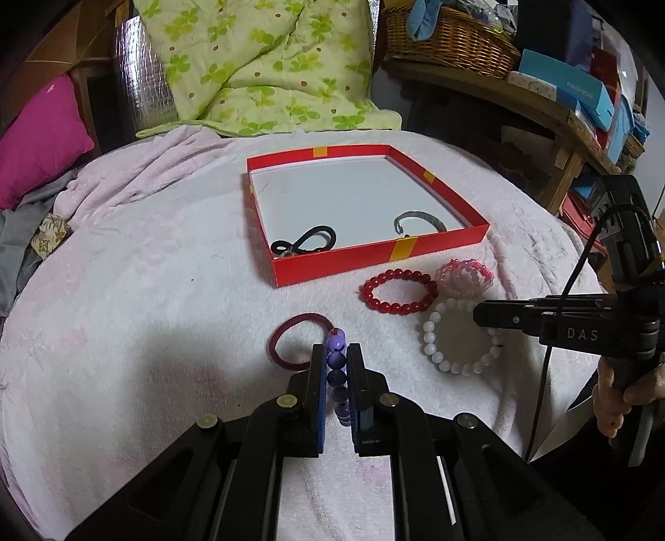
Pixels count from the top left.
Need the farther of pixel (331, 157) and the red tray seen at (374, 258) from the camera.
Pixel (331, 157).

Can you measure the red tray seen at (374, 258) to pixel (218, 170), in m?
About 0.364 m.

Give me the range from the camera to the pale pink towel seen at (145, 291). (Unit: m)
About 0.217 m.

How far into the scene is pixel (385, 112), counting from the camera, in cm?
About 65.6 cm.

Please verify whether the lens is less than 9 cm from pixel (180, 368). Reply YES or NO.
NO.

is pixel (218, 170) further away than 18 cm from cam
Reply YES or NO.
YES.

